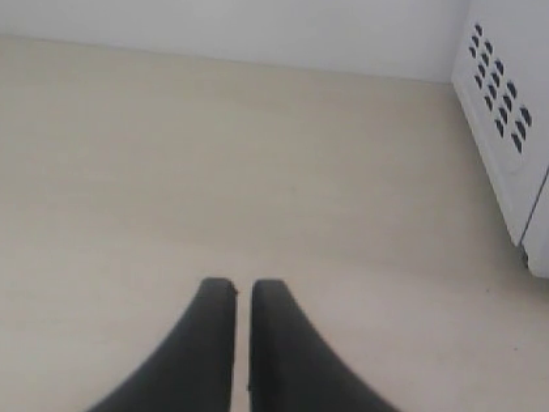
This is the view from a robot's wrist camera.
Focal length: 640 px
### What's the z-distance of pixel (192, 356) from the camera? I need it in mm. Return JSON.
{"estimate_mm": 85}

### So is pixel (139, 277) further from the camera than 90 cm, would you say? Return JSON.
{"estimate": false}

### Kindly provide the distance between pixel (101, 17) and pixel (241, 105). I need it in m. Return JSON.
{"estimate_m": 0.181}

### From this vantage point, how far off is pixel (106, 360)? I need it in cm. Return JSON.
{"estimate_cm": 33.9}

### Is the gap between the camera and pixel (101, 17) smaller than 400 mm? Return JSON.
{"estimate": false}

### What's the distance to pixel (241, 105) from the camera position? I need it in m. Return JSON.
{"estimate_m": 0.595}

